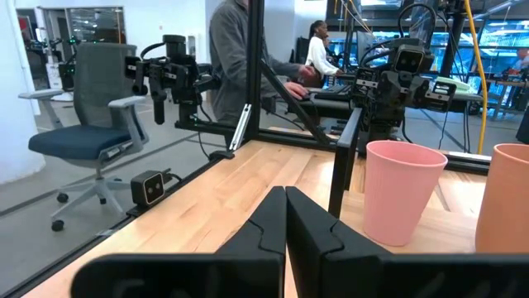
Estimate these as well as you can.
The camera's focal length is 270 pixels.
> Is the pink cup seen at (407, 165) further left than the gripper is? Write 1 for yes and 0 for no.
0
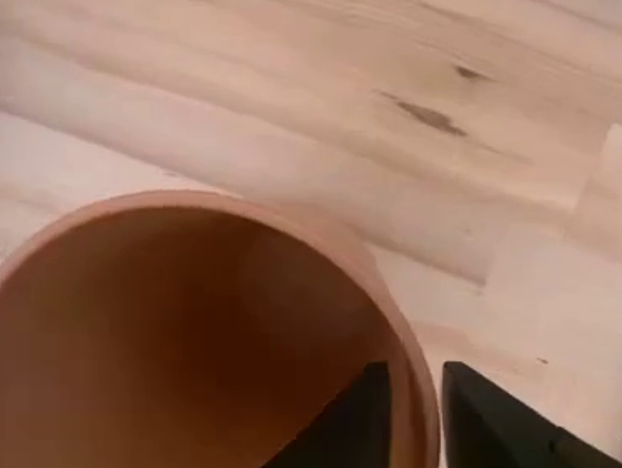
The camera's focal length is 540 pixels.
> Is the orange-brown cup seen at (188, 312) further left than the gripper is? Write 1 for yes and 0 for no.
1
